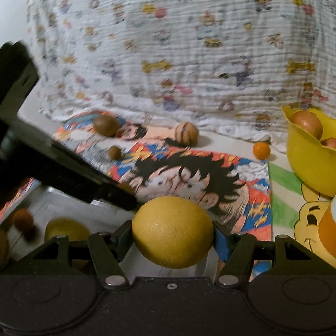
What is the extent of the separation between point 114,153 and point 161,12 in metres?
0.32

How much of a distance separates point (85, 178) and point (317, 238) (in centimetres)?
27.2

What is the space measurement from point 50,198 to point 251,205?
0.990 feet

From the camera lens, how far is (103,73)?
1.496ft

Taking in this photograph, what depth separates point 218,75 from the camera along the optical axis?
1.179ft

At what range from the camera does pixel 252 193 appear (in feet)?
0.84

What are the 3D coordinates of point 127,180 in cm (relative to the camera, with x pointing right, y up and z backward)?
(-6.5, -1.9, -30.8)

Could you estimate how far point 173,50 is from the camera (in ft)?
1.18

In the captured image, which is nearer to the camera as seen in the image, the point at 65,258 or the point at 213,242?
the point at 65,258

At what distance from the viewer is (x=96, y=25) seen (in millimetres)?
382

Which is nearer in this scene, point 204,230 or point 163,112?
point 204,230

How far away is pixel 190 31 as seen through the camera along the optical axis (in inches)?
12.73

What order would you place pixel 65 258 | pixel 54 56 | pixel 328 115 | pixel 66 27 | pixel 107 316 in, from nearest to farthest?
1. pixel 107 316
2. pixel 65 258
3. pixel 328 115
4. pixel 66 27
5. pixel 54 56

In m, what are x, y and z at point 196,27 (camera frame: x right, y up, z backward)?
(0.056, 0.289, -0.314)

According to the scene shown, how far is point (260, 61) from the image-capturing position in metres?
0.31

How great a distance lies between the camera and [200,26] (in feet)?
1.02

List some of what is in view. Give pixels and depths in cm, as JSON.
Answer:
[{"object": "yellow fruit", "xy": [65, 228], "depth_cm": 16.0}, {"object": "large yellow lemon", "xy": [173, 231], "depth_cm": 10.7}]

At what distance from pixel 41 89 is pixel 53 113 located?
0.12 meters
